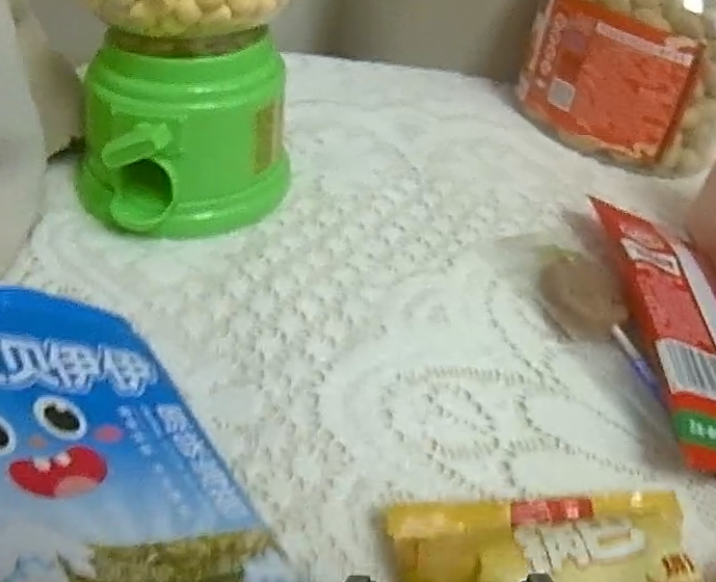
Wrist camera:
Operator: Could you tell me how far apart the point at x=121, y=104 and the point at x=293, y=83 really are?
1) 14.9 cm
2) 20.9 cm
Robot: 1
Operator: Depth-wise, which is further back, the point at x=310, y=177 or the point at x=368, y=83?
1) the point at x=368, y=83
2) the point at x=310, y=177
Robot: 1
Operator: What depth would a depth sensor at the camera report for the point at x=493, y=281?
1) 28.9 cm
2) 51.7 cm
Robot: 1
